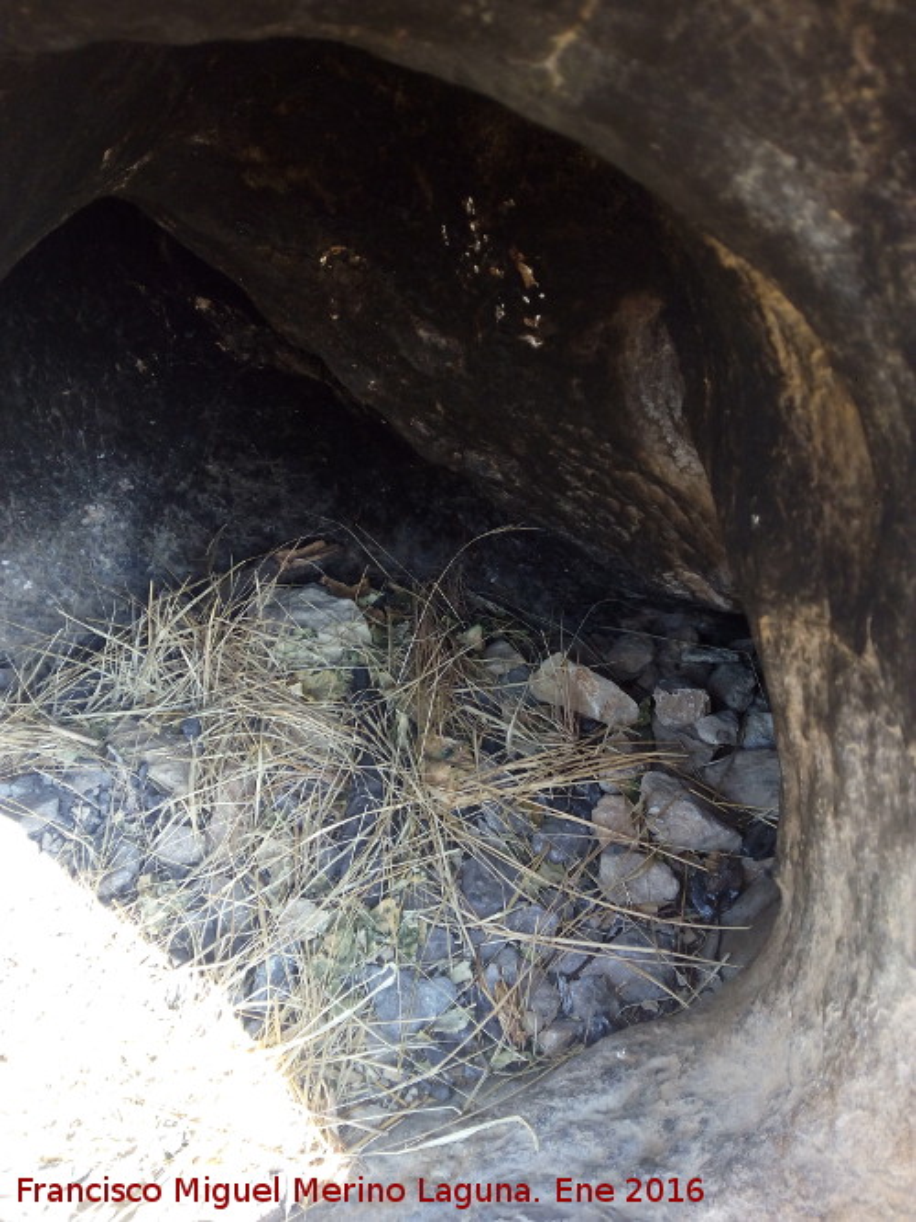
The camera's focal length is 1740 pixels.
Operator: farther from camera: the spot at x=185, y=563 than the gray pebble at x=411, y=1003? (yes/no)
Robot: Yes.
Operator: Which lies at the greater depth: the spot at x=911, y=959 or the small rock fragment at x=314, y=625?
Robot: The small rock fragment at x=314, y=625.
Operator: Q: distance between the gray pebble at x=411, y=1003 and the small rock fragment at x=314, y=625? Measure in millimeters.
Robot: 378 mm.
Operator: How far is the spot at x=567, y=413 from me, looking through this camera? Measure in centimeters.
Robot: 118.5 cm.
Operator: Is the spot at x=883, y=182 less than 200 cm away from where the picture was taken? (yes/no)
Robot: Yes.
